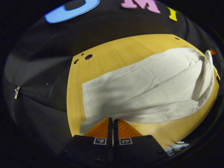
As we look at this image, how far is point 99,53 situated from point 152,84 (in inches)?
13.61

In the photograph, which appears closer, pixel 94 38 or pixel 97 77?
pixel 97 77

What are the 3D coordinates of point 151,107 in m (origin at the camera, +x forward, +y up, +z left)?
(0.167, -0.069, -0.102)

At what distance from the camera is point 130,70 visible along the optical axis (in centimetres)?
27.5

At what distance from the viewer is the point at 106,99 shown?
0.748ft

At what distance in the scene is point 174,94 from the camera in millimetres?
166

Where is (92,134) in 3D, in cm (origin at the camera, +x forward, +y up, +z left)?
(7.5, -7.7, 2.7)

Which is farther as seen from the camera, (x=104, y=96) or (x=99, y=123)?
(x=104, y=96)

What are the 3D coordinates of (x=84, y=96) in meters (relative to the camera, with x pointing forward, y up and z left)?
(0.262, -0.053, 0.102)

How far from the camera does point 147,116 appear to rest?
0.15 m

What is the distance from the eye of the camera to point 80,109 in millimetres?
238

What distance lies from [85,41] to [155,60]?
0.45 meters

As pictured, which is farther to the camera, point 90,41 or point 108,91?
point 90,41

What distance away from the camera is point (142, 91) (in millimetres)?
207

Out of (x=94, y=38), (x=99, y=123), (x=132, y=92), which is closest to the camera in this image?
(x=99, y=123)

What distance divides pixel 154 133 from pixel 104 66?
343 millimetres

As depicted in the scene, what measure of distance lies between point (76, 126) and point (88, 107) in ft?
0.33

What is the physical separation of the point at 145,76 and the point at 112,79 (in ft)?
0.39

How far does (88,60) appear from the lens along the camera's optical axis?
1.296 feet

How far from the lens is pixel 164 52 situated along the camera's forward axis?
0.959ft

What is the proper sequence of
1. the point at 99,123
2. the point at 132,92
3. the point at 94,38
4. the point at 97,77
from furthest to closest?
the point at 94,38 → the point at 97,77 → the point at 132,92 → the point at 99,123

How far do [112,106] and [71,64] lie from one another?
1.374ft

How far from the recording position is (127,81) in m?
0.25
